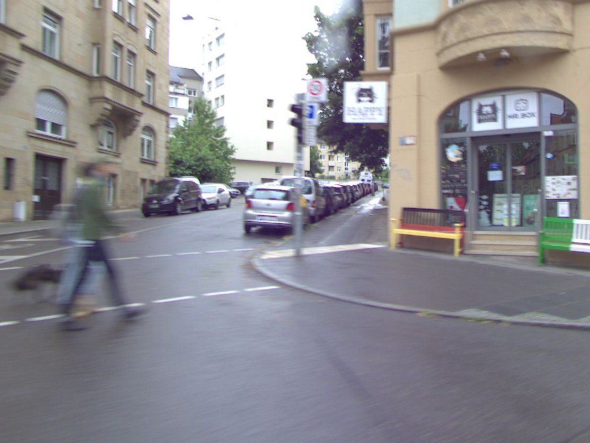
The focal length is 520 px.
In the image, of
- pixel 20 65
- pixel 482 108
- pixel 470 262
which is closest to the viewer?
pixel 470 262

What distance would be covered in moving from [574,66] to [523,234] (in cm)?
366

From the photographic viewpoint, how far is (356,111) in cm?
1289

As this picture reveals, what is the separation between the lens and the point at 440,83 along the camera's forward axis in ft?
39.3

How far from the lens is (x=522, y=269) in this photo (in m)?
9.36

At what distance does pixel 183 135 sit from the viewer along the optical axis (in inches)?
2426

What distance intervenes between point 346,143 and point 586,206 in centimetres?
2231

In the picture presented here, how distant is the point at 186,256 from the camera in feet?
35.1

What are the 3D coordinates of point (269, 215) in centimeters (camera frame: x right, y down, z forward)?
(-75, -17, 1554)

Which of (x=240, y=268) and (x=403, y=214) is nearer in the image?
(x=240, y=268)

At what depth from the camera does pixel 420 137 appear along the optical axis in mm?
12180

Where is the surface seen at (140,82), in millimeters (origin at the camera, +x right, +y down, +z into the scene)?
(-9224, -8011, 31264)

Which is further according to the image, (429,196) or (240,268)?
(429,196)

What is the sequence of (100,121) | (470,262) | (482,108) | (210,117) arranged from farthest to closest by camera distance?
(210,117)
(100,121)
(482,108)
(470,262)

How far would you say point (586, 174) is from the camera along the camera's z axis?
1043 cm

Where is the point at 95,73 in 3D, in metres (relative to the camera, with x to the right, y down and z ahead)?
(-9.95, -7.11, 26.21)

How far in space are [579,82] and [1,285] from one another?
37.1ft

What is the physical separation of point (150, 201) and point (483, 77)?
17313mm

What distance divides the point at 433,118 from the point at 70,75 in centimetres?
1906

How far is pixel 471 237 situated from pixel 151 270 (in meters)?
6.93

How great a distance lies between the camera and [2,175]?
69.2ft

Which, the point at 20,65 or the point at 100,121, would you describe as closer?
the point at 20,65

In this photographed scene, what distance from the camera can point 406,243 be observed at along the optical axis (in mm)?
12247
